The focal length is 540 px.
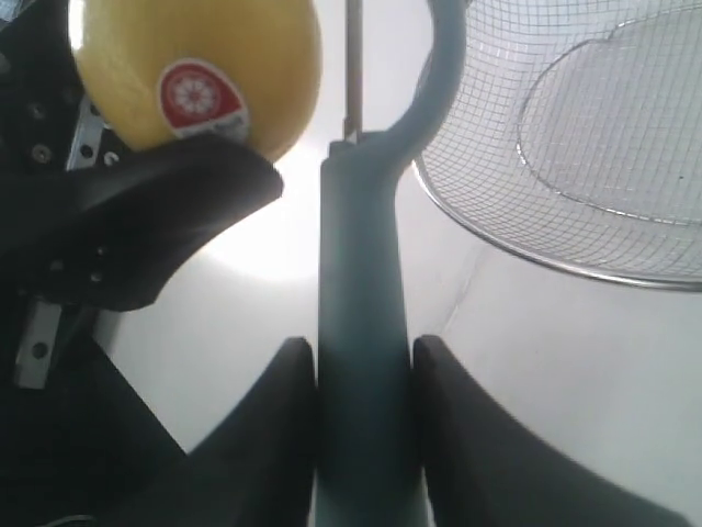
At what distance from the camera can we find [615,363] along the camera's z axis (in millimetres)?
297

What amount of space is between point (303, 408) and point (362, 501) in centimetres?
1.8

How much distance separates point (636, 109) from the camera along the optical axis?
322 mm

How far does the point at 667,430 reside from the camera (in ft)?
0.891

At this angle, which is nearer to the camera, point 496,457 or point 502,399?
point 496,457

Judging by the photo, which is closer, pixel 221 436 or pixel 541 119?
pixel 221 436

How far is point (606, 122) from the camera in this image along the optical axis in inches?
13.13

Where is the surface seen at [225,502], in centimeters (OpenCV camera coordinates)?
(-1.4, 3.0, 6.1)

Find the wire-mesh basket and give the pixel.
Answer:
(516,247)

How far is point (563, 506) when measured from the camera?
0.057 m

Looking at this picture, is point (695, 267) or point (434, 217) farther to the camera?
point (434, 217)

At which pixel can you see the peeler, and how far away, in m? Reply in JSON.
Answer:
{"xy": [366, 320], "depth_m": 0.103}

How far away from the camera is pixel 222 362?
1.900 feet

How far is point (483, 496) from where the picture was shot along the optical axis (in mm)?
60

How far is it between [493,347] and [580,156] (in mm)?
133

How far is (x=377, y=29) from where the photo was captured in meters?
0.537

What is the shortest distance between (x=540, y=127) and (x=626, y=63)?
0.062 meters

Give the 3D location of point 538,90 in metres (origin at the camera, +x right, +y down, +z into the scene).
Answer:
(0.129, -0.102, 0.374)
